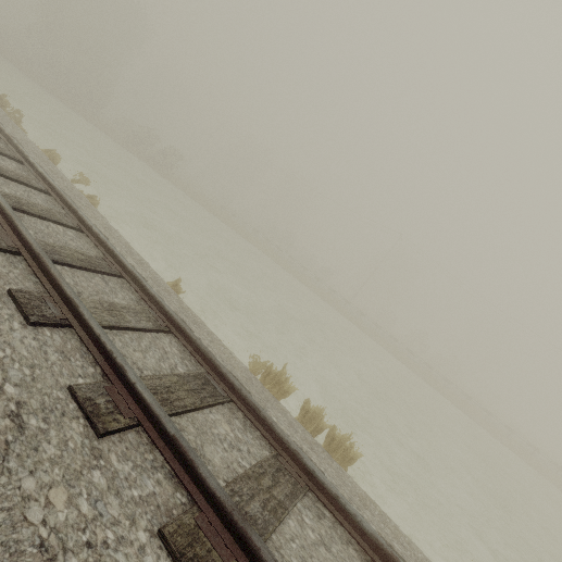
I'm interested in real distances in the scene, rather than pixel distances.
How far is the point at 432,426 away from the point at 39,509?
18.7 metres

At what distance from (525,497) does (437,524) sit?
1263cm

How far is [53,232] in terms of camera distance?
5716mm

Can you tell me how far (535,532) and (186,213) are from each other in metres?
25.9

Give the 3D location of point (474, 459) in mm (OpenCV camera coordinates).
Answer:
(9627, 8821, 17180)

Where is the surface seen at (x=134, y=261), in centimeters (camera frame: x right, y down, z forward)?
(-305, -42, 738)

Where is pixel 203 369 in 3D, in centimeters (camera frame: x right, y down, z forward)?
(-107, 123, 498)

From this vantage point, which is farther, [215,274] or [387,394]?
[387,394]

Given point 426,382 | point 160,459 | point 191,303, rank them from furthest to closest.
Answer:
1. point 426,382
2. point 191,303
3. point 160,459

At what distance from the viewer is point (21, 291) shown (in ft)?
12.4

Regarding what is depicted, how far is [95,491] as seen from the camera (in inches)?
99.3

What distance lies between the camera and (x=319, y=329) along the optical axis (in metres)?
20.8

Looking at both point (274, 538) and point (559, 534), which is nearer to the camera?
point (274, 538)

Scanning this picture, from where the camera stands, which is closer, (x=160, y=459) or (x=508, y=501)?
(x=160, y=459)

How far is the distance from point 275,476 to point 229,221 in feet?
114

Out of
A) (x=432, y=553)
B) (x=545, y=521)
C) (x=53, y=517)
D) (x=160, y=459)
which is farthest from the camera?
(x=545, y=521)

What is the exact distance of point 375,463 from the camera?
946 centimetres

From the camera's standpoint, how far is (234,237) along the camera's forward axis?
32.8 meters

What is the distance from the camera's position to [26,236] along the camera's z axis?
4.49 meters
